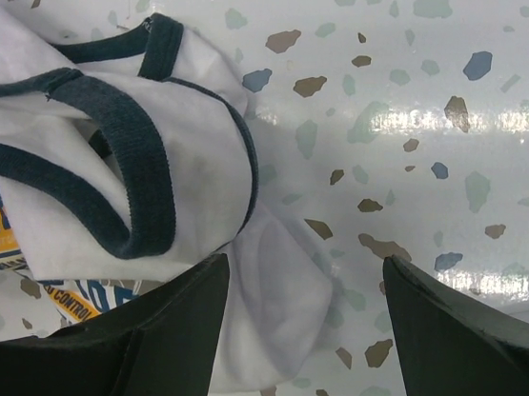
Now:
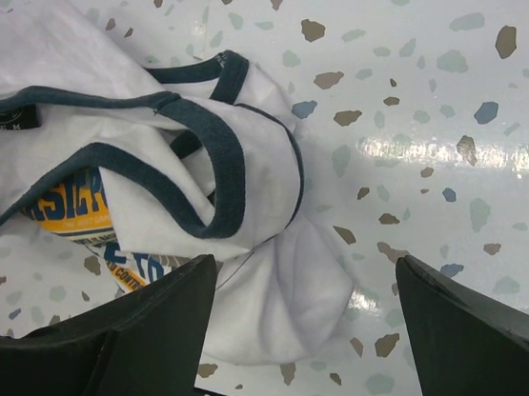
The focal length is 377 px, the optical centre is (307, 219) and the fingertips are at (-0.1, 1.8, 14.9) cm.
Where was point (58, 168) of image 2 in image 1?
out of view
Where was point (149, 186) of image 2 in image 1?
[58, 194]
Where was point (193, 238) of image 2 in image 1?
[116, 259]
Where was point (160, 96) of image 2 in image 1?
[54, 75]
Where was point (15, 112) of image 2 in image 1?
out of view
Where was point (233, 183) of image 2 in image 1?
[151, 186]
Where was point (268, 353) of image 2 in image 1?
[238, 380]
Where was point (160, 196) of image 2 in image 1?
[73, 206]
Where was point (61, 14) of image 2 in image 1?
out of view
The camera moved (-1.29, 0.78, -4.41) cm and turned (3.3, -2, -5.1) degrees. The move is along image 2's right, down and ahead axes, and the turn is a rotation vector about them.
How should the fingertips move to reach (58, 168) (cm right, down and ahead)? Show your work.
Match in image 1: out of view, so can't triangulate
Estimated depth ≈ 23.9 cm
Right of the camera ≈ -16.1 cm
Down from the camera ≈ -3.2 cm
From the fingertips = (right, down, depth) − fingertips = (-16.1, -3.2, 23.9) − (-0.1, 1.8, 14.9) = (-16.0, -5.0, 9.0) cm
Would the fingertips close on that exact spot? no
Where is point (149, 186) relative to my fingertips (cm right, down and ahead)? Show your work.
Match in image 1: (58, 194)
Lens distortion: small
With the camera's turn undone = (58, 194) rotated by (-3.3, 2, 5.1) degrees = (79, 195)
Disparity in x = 79 − 149 = -70 px
Pixels from centre = 79 − 307 = -228 px
Depth = (focal length × move right − pixels from centre × move ahead) ÷ disparity = (377 × (-1.29) − (-228) × (-4.41)) ÷ (-70) = (-486.33 − 1005.48) ÷ (-70) = -1491.81 ÷ (-70) = 21.3 cm
Right of the camera = (x − centre x) × depth ÷ focal length = (149 − 307) × 21.3 ÷ 377 = -8.9 cm
Down from the camera = (y − centre y) × depth ÷ focal length = (186 − 219) × 21.3 ÷ 377 = -1.9 cm
From the fingertips = (right, down, depth) − fingertips = (-8.9, -1.9, 21.3) − (-0.1, 1.8, 14.9) = (-8.8, -3.7, 6.4) cm
Would the fingertips close on that exact spot? no
